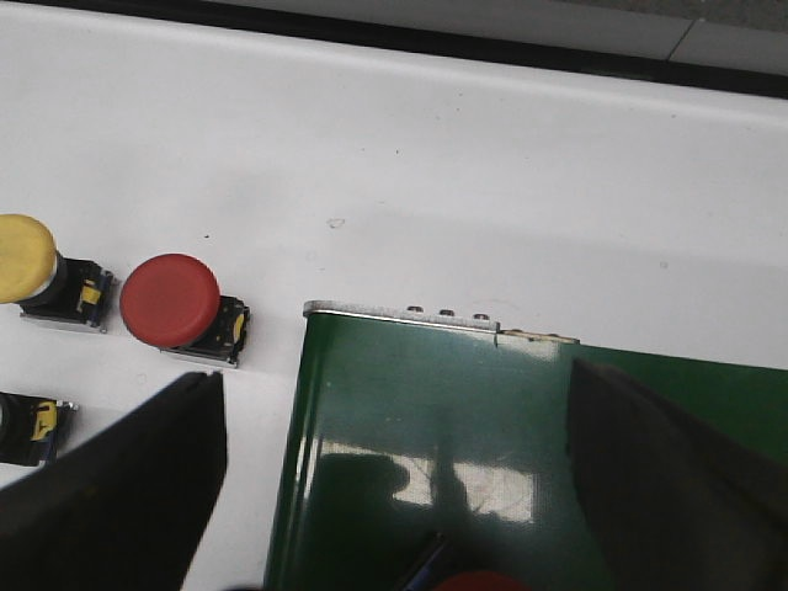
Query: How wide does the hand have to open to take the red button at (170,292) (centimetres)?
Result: 3.8 cm
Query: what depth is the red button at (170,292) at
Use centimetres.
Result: 24.1 cm
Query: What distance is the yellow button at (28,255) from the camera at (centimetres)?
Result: 24.4 cm
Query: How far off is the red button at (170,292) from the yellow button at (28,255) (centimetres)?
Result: 5.9 cm
